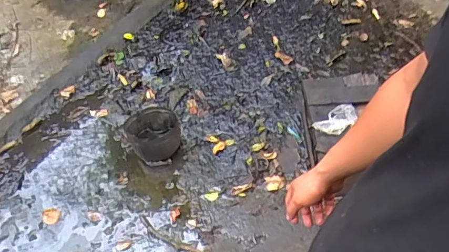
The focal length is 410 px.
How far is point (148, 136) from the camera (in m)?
1.64
